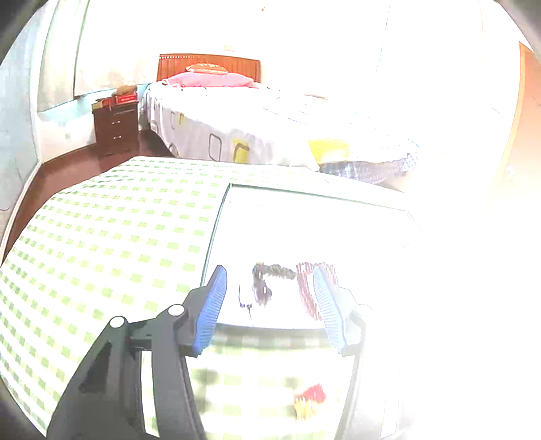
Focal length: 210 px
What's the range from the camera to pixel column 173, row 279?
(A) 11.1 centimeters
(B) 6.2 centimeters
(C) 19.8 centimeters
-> C
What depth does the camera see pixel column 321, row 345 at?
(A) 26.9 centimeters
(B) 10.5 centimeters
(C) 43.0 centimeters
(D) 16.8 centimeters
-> D
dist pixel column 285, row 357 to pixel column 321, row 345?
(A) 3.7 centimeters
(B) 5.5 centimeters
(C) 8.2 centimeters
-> A
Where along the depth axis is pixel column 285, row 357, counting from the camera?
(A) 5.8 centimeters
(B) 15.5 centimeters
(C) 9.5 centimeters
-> B
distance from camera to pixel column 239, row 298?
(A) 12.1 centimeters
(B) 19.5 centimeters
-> B
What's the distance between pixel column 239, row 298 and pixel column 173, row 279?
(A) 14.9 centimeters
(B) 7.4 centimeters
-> B
